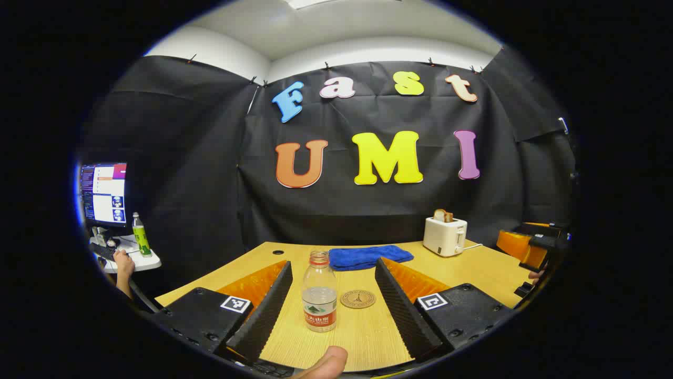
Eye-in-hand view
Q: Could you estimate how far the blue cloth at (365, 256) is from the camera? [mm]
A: The camera is 577 mm from the blue cloth at (365, 256).
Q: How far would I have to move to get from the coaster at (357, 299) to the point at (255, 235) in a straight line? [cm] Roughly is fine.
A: They're about 73 cm apart.
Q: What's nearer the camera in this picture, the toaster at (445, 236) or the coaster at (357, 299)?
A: The closer one is the coaster.
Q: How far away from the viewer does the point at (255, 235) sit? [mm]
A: I'd estimate 853 mm.
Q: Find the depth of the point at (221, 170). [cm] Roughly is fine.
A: 75 cm, roughly.
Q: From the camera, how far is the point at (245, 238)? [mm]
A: I'd estimate 836 mm.
